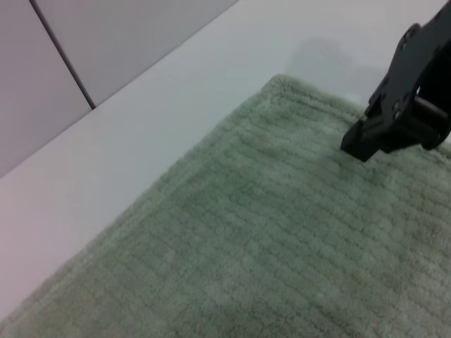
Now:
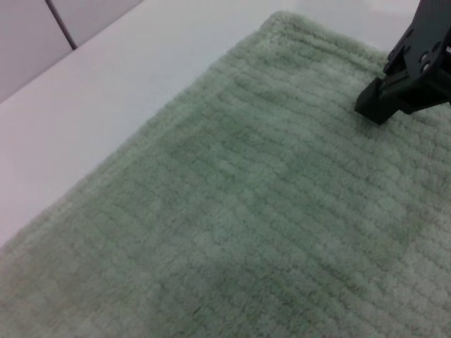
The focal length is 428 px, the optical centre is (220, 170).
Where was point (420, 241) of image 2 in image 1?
[412, 289]
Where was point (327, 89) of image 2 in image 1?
[323, 146]
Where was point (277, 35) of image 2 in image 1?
[277, 96]
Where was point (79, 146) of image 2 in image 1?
[99, 201]
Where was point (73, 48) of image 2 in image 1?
[92, 107]
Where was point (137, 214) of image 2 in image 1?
[152, 264]
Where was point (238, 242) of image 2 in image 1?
[245, 291]
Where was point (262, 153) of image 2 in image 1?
[266, 206]
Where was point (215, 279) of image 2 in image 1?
[225, 326]
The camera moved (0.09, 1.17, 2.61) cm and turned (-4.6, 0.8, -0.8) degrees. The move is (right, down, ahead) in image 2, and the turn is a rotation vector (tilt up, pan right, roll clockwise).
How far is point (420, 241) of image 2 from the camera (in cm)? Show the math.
In image 1: (412, 289)
Lens distortion: small
With the camera's turn undone = (412, 289) rotated by (4.6, -0.8, 0.8) degrees = (400, 255)
Shift in x = 400 − 420 = -20 px
Pixels from centre = 400 − 220 = 180 px
Depth = (focal length × move right − pixels from centre × move ahead) / shift = (428 × 0.09 − 180 × 2.61) / (-20) = (38.52 − 469.8) / (-20) = -431.28 / (-20) = 21.6 cm
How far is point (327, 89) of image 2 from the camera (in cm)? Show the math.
In image 1: (323, 146)
Lens distortion: small
With the camera's turn undone = (323, 146) rotated by (4.6, -0.8, 0.8) degrees = (318, 113)
Shift in y = 113 − 89 = 24 px
Pixels from centre = 113 − 170 = -57 px
Depth = (focal length × move down − pixels from centre × move ahead) / shift = (428 × 1.17 − (-57) × 2.61) / 24 = (500.76 − (-148.77)) / 24 = 649.53 / 24 = 27.1 cm
